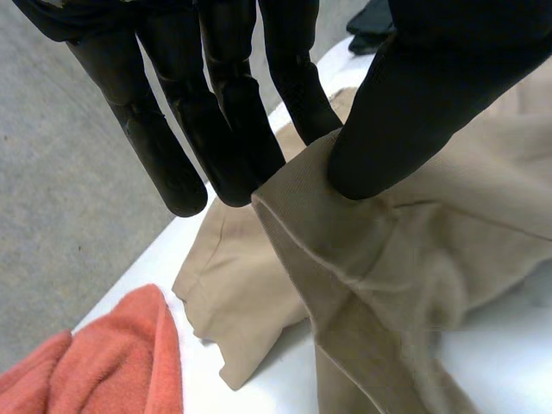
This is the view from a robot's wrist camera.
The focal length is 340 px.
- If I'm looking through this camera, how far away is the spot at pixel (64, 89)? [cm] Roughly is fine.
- It's about 62 centimeters away.
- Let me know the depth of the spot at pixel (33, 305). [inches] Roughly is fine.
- That's 24 inches.
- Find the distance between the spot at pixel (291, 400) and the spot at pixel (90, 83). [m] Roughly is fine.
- My estimate is 0.66 meters.
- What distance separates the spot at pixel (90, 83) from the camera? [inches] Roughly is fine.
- Approximately 26 inches.
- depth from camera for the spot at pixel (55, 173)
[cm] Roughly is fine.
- Somewhere near 63 centimeters.
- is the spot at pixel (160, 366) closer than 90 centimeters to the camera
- Yes.
